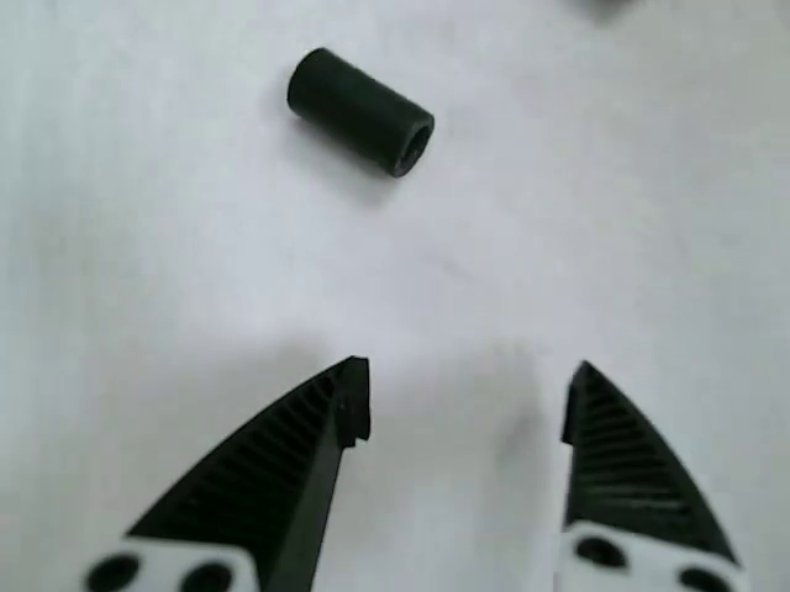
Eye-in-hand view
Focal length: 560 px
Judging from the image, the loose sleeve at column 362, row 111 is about 3.7 cm long.
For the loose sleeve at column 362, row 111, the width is 1.5 cm.
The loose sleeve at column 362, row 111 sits 13.3 cm from the camera.
